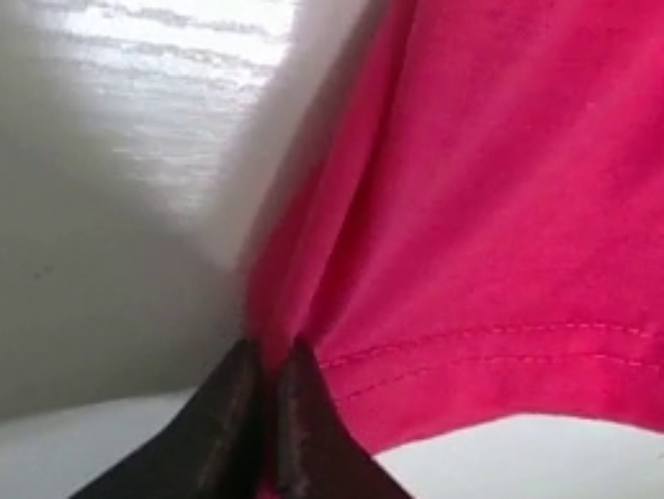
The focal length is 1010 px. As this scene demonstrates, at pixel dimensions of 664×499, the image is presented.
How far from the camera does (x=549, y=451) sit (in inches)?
9.46

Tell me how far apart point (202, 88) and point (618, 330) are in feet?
0.390

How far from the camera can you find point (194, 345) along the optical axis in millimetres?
143

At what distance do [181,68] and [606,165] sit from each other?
8.2 centimetres

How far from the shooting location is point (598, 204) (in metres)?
0.171

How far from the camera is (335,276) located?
14.4cm

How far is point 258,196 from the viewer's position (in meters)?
0.130

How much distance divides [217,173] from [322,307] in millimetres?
32

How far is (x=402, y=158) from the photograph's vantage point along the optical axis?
5.20 inches

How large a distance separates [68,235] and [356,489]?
0.048 m

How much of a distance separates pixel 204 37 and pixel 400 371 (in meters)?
0.080

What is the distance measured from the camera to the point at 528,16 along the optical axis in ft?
0.416

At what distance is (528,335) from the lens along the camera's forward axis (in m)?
0.188

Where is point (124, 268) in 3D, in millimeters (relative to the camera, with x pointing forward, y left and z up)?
(125, 26, -2)

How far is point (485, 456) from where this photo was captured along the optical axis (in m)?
0.220

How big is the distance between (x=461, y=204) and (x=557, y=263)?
0.038 meters

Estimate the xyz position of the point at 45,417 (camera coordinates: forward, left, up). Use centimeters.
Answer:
(13.5, 3.8, -2.3)

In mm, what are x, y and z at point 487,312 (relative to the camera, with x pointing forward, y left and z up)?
(177, -27, -11)
